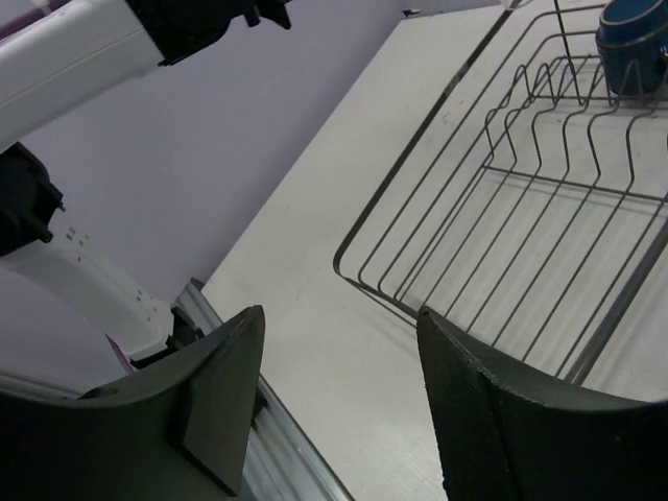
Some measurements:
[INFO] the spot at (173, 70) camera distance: 68.9 centimetres.
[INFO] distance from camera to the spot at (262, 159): 83.0 centimetres.
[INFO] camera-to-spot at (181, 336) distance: 53.4 centimetres.
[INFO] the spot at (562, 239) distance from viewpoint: 40.3 centimetres.
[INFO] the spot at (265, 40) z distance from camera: 75.6 centimetres.
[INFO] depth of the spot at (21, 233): 35.4 centimetres.
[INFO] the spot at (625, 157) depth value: 40.5 centimetres.
